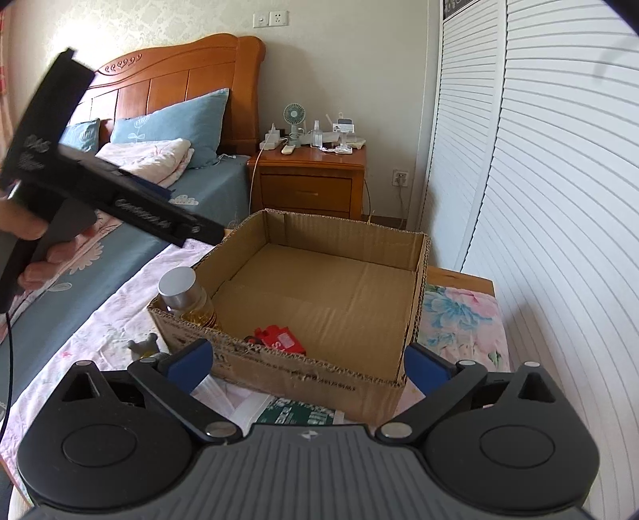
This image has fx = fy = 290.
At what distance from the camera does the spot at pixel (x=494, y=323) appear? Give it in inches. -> ~13.4 inches
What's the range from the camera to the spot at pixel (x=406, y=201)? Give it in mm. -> ~1532 millimeters
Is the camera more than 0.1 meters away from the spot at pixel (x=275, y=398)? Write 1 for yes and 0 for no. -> 1
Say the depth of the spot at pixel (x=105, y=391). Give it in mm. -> ~62 millimeters
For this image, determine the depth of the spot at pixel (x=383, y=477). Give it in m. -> ~0.043 meters
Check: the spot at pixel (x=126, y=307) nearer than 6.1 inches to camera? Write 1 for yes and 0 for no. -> 0
